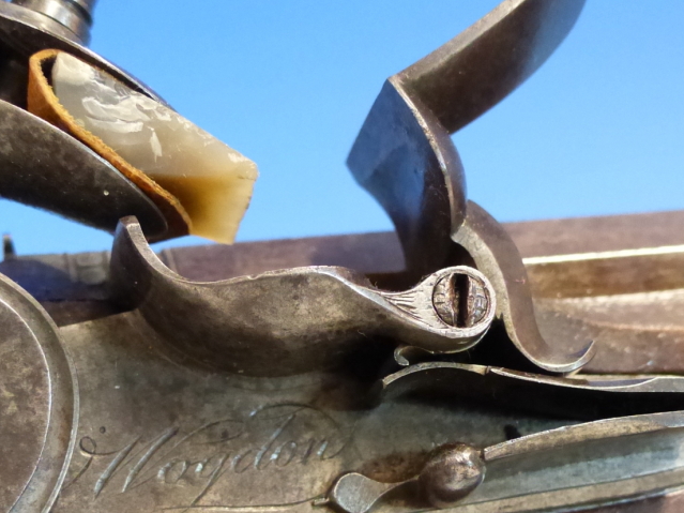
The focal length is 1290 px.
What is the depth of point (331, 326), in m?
0.119
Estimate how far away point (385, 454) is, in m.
0.126
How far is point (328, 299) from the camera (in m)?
0.117
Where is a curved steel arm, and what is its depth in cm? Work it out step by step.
Position in the image: (297, 313)
Edges: (117, 295), (491, 319)
Apparent span = √((491 - 117)² + (319 - 295)²) = 375 px
True span ≈ 3.5 cm
Depth = focal length × true span / apparent span = 1290 × 3.5 / 375 = 12.0 cm
